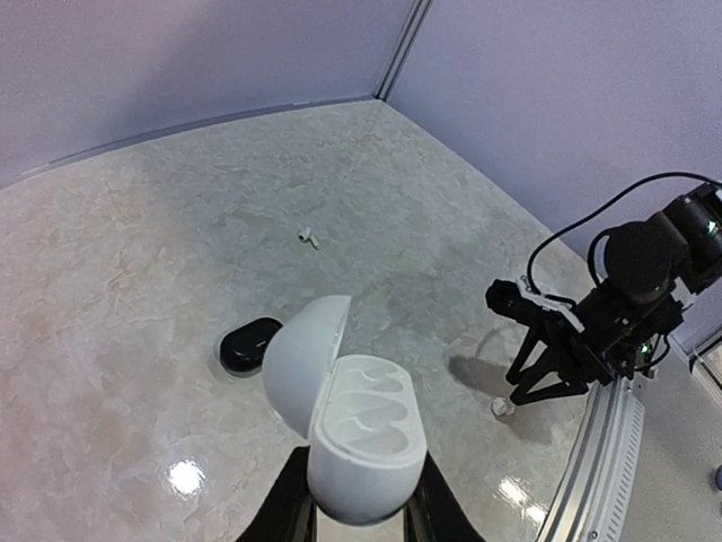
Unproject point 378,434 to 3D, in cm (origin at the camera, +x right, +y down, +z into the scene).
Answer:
(0.4, 3.4, 7.2)

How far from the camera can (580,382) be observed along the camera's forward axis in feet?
1.042

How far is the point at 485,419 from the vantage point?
38.3 centimetres

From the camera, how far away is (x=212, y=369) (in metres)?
0.317

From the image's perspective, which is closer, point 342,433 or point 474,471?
point 342,433

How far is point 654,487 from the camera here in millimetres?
384

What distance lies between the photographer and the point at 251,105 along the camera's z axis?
2.134 feet

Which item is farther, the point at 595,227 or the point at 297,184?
the point at 595,227

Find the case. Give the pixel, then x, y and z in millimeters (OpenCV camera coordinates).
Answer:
(363,435), at (1, 33, 71)

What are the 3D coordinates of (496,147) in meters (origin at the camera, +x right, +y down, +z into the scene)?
(0.321, -0.273, 0.820)

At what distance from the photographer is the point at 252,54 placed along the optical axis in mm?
565

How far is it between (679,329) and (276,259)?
0.890 meters

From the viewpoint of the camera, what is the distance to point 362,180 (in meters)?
0.605

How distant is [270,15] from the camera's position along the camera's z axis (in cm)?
52.6

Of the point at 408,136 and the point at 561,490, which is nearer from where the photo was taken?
the point at 561,490

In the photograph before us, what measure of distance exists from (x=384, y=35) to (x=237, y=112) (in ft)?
1.326

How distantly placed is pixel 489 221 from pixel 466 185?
10.5 cm

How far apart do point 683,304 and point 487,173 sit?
53.1cm
